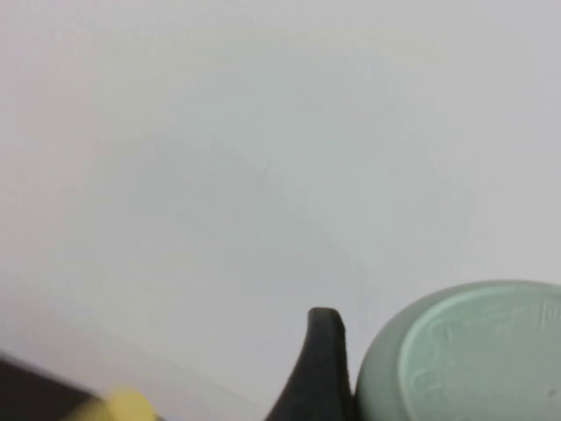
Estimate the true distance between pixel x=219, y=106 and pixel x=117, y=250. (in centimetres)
22.4

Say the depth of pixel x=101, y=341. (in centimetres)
73.7

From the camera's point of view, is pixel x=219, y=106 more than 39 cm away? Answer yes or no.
yes

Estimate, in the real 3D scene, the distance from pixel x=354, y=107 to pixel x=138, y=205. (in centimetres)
27.6

